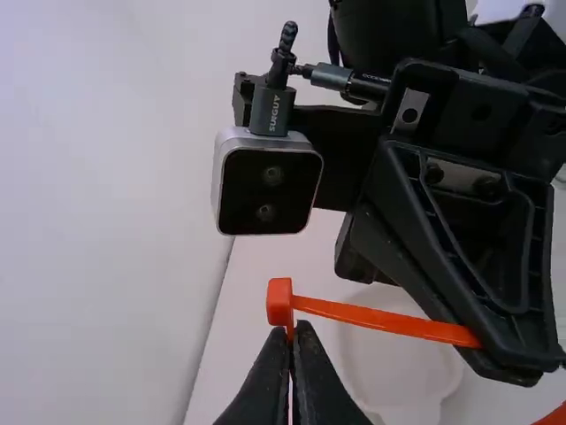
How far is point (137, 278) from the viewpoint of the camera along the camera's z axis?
55.0cm

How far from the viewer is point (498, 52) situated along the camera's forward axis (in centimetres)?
19.3

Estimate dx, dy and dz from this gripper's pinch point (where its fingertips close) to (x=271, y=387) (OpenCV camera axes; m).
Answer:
(-0.004, -0.004, -0.034)

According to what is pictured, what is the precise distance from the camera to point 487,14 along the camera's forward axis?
0.23m

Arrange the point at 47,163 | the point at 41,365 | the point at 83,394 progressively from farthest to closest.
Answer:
the point at 47,163
the point at 83,394
the point at 41,365

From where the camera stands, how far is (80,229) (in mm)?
479

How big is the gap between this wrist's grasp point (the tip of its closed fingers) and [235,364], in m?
0.52

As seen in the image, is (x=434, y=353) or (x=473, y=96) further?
(x=434, y=353)

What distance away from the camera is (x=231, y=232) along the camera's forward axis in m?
0.14

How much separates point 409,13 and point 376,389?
0.41 metres

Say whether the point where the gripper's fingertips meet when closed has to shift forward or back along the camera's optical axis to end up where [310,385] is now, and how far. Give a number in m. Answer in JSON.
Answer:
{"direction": "back", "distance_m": 0.034}

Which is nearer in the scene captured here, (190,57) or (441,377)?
(441,377)

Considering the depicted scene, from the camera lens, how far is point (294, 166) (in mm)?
138

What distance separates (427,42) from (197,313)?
606 mm

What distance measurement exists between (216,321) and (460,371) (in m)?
0.45

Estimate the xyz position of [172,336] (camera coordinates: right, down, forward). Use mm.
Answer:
(-199, 203, 576)

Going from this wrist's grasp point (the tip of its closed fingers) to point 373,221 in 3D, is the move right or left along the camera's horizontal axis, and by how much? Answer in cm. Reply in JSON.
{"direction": "right", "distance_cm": 3.1}

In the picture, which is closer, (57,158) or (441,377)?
(441,377)

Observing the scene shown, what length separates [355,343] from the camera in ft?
1.63

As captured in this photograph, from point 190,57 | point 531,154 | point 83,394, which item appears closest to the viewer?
point 531,154

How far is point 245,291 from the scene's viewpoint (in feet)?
2.35

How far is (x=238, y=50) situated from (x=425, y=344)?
2.448 feet

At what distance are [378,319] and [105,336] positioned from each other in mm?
478

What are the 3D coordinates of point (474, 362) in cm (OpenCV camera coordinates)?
(4.5, 3.6, 8.3)

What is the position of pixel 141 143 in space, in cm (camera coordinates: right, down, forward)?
(-29.8, -14.4, 68.8)

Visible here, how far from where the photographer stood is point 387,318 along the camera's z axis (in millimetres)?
85

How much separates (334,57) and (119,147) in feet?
1.71
